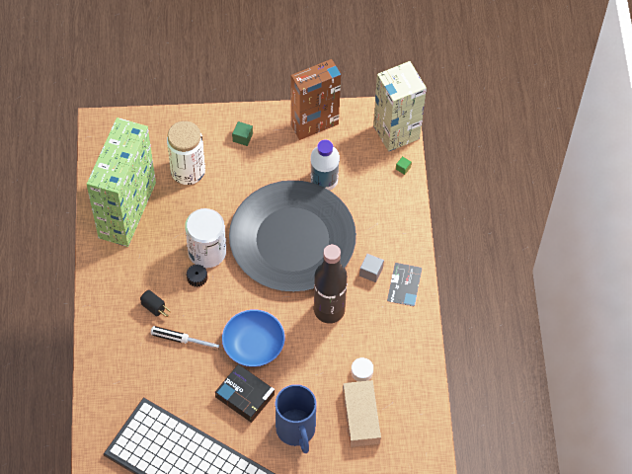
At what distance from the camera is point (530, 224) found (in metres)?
4.120

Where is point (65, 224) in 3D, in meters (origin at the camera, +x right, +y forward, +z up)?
(-0.637, 4.102, 0.031)

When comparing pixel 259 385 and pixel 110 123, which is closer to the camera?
pixel 259 385

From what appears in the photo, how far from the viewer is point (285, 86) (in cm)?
431.4

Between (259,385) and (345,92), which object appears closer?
(259,385)

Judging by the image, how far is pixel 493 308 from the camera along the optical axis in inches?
157.63

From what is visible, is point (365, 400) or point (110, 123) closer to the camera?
point (365, 400)

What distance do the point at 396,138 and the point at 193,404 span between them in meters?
0.678

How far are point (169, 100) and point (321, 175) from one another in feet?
4.073

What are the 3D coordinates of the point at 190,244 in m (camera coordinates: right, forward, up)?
(-0.238, 3.044, -0.014)

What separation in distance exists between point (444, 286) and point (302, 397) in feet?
3.896

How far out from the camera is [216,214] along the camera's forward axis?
3036 millimetres

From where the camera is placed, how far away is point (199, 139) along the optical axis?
3090 millimetres

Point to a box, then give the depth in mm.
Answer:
(244, 393), 2950 mm

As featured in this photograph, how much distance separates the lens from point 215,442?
9.576 ft

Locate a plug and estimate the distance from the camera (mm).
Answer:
(153,303), 3028 mm

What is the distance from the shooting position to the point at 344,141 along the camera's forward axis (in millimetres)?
3248

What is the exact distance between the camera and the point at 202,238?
118.56 inches

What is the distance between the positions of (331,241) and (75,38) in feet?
5.011
